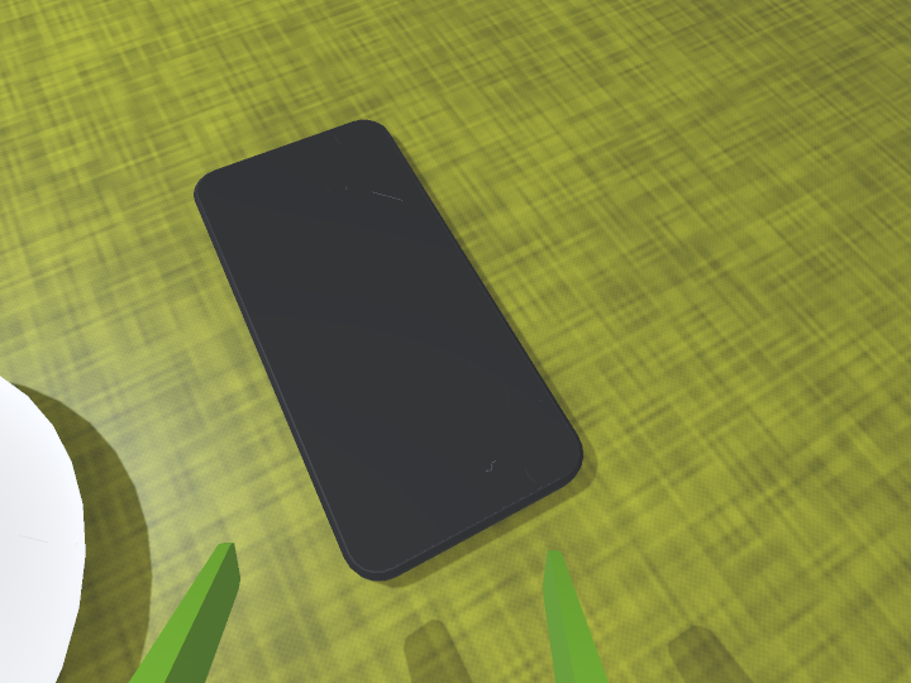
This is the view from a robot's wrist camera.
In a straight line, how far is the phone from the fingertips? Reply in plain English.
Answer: 7.9 centimeters in a straight line.
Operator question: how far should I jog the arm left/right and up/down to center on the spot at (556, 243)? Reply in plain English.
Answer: That's 4.9 centimeters to the right and 2.9 centimeters up.
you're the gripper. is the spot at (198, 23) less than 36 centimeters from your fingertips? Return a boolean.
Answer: True
